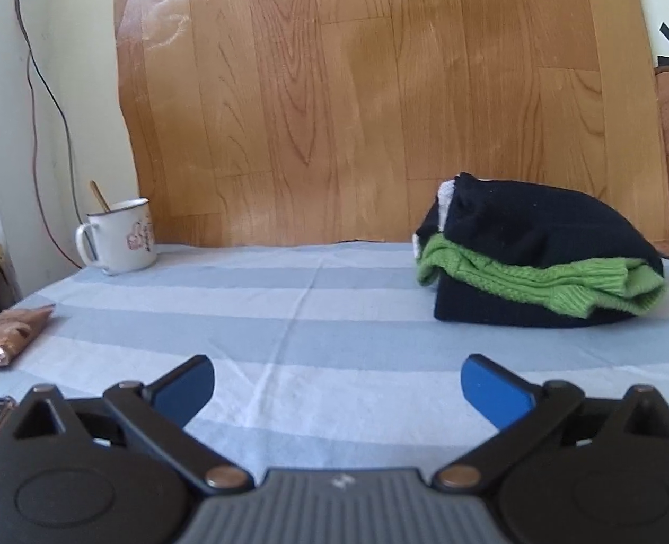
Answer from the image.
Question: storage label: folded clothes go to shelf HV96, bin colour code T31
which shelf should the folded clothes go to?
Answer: shelf HV96

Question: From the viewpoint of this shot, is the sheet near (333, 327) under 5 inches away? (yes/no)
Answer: no

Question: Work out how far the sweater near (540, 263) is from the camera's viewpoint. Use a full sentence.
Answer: From the look of it, the sweater near (540, 263) is 9.7 inches from the camera.

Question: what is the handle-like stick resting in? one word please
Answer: mug

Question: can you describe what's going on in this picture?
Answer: a gripper with its jaws open faces a surface covered in a blue and white striped cloth, with a wood-look panel behind it. there's a white mug at the back left with something sticking out of it, and some folded dark and green clothes on the right. a brown wrapper-like thing pokes in at the left edge.

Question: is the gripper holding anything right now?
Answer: no, its jaws are open and there's nothing between them.

